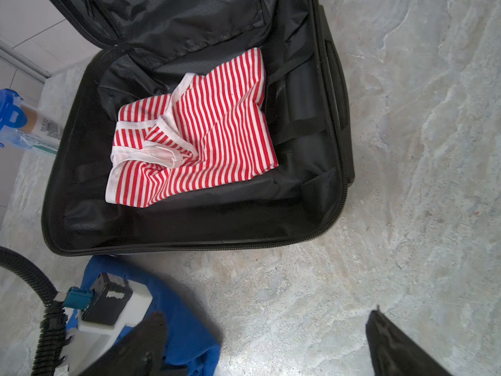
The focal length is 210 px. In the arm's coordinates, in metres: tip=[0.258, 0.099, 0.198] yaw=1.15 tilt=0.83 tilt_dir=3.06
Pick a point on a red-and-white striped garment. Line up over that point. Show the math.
Red-and-white striped garment: at (198, 136)
Going straight down, the gripper lands at: (310, 290)
Error right in the image ≈ -0.160 m
Error up in the image ≈ 0.220 m
Image right, in the arm's axes = (cos(yaw), sin(yaw)) = (cos(1.15), sin(1.15)) = (0.408, 0.913)
Image up, in the arm's axes = (-sin(yaw), cos(yaw)) = (-0.913, 0.408)
Move = error right * image right + error up * image up = -0.160 * (0.408, 0.913) + 0.220 * (-0.913, 0.408) = (-0.266, -0.056) m
New position = tip + move = (0.258, 0.099) + (-0.266, -0.056) = (-0.008, 0.043) m
Length of the move = sqrt((-0.266)^2 + (-0.056)^2) = 0.272 m
Lined up already (within 0.02 m)? 0.272 >= 0.02, so no
